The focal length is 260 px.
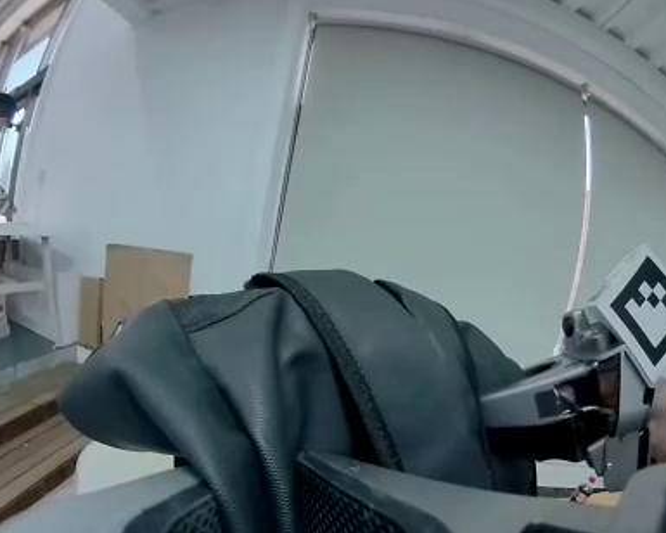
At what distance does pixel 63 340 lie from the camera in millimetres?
1049

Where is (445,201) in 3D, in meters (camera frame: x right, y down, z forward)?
(0.580, -0.345, 1.367)

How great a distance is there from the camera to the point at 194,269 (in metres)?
1.22

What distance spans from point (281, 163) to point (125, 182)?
36.09 inches

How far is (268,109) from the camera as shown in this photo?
122.0cm

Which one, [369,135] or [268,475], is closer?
[268,475]

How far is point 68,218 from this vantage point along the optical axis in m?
1.26

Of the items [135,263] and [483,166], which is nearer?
[135,263]

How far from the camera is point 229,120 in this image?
1.23m

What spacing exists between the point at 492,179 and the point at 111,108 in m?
2.28

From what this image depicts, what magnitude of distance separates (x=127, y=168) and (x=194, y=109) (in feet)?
1.71

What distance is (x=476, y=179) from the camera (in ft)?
4.47

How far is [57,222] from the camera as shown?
1265 mm

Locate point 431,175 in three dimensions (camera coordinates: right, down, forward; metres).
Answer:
(0.513, -0.478, 1.376)

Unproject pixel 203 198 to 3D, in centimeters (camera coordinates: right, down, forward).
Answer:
(-63.2, -36.8, 122.3)

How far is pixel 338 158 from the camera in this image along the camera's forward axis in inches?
55.07

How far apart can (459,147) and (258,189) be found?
1062 mm

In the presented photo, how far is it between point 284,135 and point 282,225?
18.34 inches

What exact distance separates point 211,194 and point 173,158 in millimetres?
335

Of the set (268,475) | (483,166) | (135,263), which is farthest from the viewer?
(483,166)

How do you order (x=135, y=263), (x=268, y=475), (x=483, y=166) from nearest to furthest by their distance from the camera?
(x=268, y=475), (x=135, y=263), (x=483, y=166)

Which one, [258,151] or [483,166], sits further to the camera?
[483,166]

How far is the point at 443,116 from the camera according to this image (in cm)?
138.0
